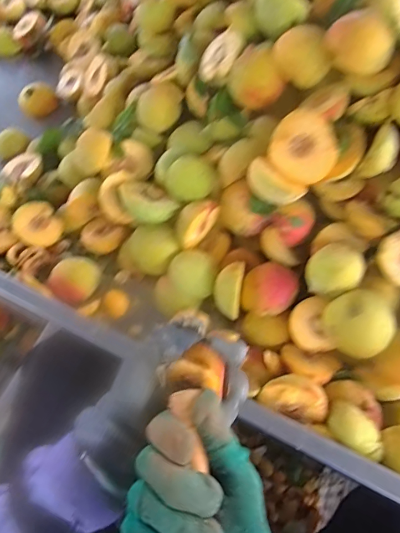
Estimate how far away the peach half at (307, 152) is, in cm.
44.0
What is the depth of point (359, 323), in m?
0.406
